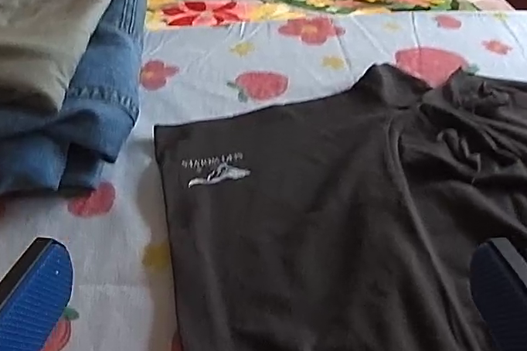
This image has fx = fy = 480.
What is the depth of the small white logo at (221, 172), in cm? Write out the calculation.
Actual span ≈ 3.3 cm
Endpoints: (191, 179), (243, 168)
Span in the image = sqrt((243 - 191)^2 + (179 - 168)^2) = 53 px
Depth = focal length * actual span / span in the image = 480 * 3.3 / 53 = 29.9 cm
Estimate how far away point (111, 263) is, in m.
0.240
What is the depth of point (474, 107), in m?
0.340
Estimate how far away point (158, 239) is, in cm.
25.5
